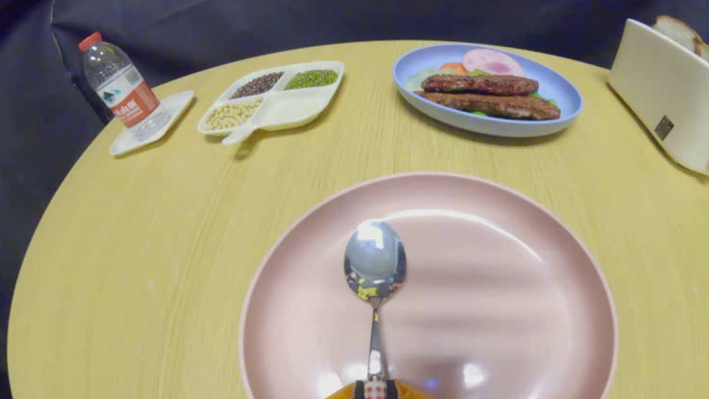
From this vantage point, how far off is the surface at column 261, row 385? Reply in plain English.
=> Approximately 12.0 cm.
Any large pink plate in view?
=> Yes
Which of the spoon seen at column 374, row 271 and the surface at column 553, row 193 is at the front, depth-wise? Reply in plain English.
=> the spoon seen at column 374, row 271
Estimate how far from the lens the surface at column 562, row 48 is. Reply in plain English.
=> 48.2 cm.
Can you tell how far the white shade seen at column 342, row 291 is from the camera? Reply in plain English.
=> This image doesn't seem to have a white shade in it.
